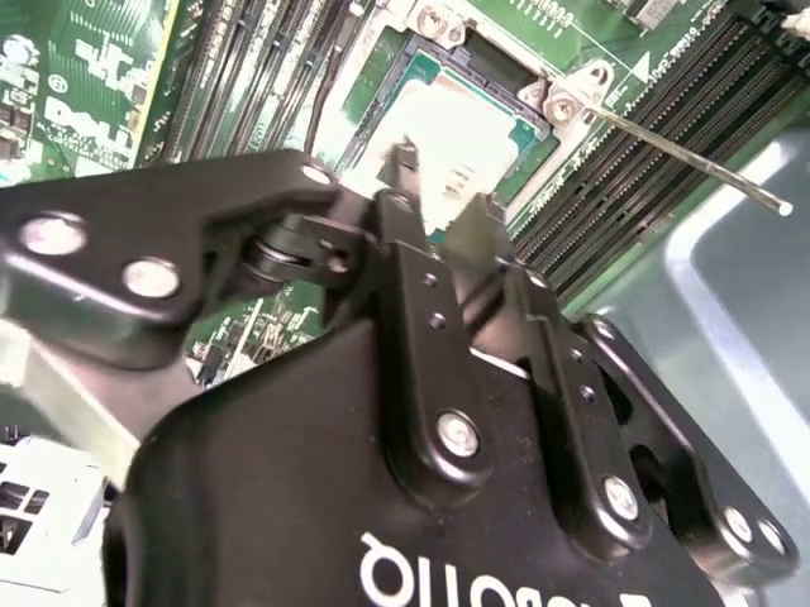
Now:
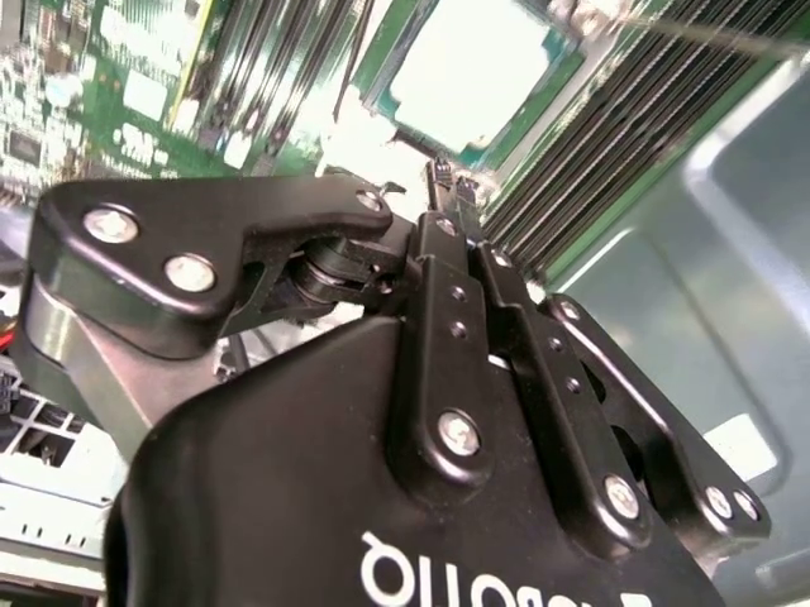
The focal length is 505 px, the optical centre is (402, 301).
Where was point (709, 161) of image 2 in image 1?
[690, 243]
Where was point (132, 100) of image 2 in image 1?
hidden
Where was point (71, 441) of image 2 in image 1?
[29, 524]
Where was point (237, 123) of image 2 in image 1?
hidden
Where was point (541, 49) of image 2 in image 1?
[509, 140]
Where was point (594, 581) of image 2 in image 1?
on the gripper
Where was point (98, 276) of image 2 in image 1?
moved
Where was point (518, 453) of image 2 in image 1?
on the gripper
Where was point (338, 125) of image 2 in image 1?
hidden
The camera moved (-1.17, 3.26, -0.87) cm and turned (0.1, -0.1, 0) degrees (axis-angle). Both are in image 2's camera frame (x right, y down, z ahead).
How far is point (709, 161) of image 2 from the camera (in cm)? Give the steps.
In image 1: (690, 243)
Lens distortion: small
Without the rotation = (690, 243) rotated by (-0.1, 0.1, 0) degrees = (691, 244)
Disparity in y = 244 - 161 = 83 px
Pixels from centre = 244 - 301 = -57 px
Depth = (focal length × move down - pixels from centre × move ahead) / disparity = (505 × 3.26 - (-57) × (-0.87)) / 83 = (1646.3 - 49.59) / 83 = 1596.71 / 83 = 19.2 cm
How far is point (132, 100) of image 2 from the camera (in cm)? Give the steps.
In image 1: hidden, so can't triangulate
Estimated depth ≈ 18.1 cm
